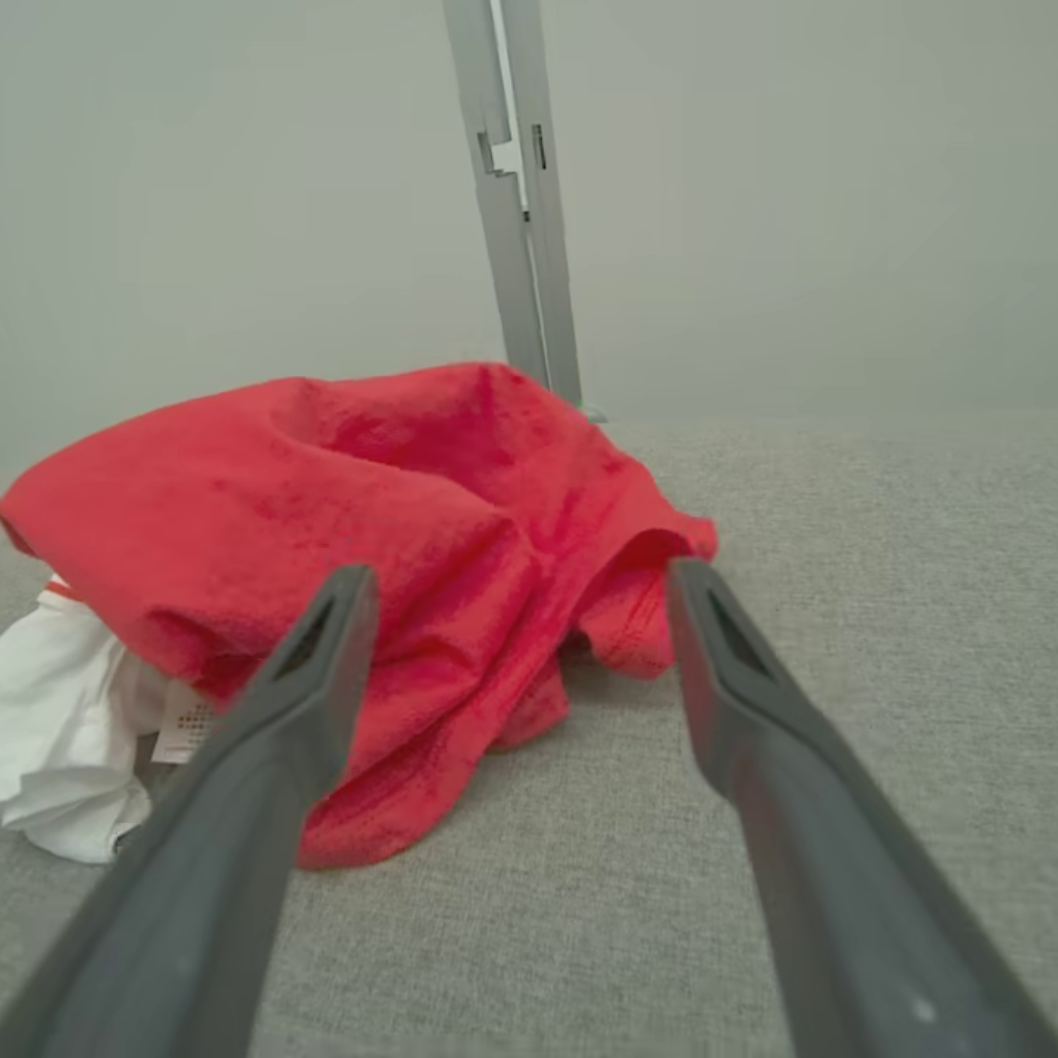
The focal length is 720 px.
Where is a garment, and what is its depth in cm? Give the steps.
Position in the image: (318, 501)
Endpoints: (235, 389), (543, 733)
Size in pixels = √((543 − 235)² + (733 − 389)²) = 462 px
True size ≈ 14.8 cm
Depth = focal length × true size ÷ size in pixels = 720 × 14.8 ÷ 462 = 23.1 cm
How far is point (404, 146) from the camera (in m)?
0.650
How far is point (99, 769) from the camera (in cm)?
20.9
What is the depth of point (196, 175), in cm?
71.7
